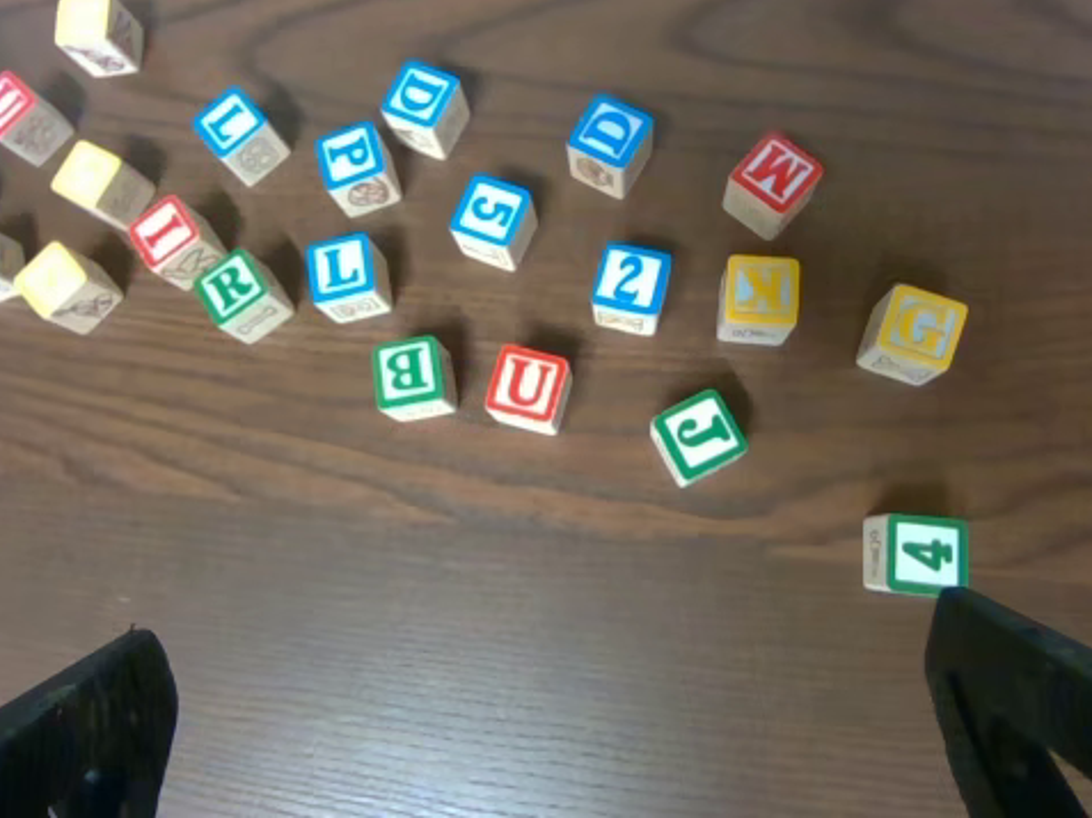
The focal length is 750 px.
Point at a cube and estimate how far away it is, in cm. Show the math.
Location: (916, 321)
Endpoints: (897, 380), (926, 291)
Size in the image = sqrt((926 - 897)^2 + (380 - 291)^2) = 94 px
Actual size ≈ 4.0 cm
Distance = focal length * actual size / size in the image = 750 * 4.0 / 94 = 31.9 cm
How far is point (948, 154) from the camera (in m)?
0.351
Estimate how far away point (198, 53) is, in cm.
42.0
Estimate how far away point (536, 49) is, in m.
0.392
